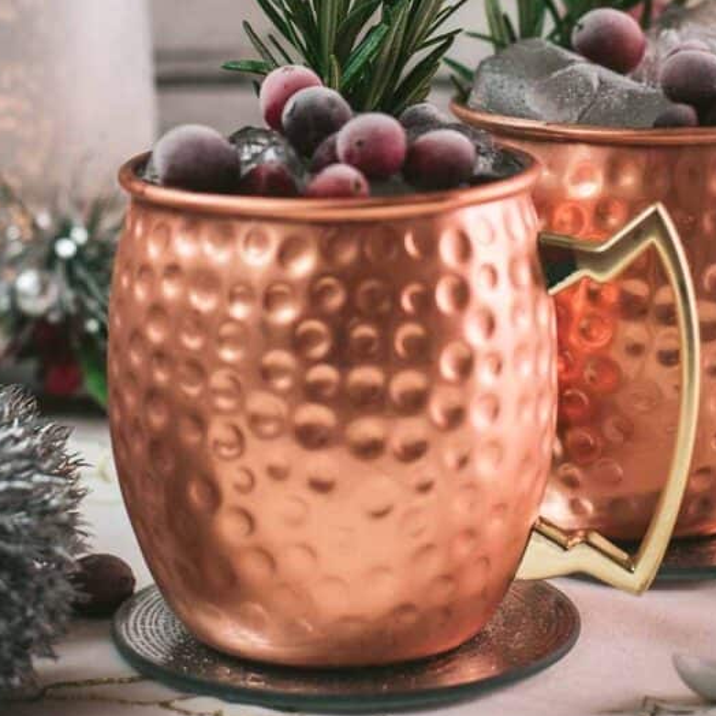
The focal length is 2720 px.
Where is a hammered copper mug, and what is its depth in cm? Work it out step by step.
Position in the image: (355, 413)
Edge pixels: (109, 424), (694, 394)
Size in the image = √((694 - 109)² + (424 - 394)²) = 586 px
Real size ≈ 12.0 cm
Depth = focal length · real size / size in the image = 2720 · 12.0 / 586 = 55.7 cm
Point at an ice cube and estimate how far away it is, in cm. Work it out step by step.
Position in the image: (562, 89)
Edge pixels: (477, 74), (664, 107)
Size in the image = √((664 - 477)² + (107 - 74)²) = 190 px
Real size ≈ 4.5 cm
Depth = focal length · real size / size in the image = 2720 · 4.5 / 190 = 64.4 cm
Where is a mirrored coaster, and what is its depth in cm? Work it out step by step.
Position in the image: (355, 689)
Edge pixels: (133, 666), (569, 649)
Size in the image = √((569 - 133)² + (666 - 649)²) = 436 px
Real size ≈ 9.3 cm
Depth = focal length · real size / size in the image = 2720 · 9.3 / 436 = 58.0 cm
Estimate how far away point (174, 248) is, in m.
0.563
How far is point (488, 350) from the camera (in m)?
0.562
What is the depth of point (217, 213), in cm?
55.5
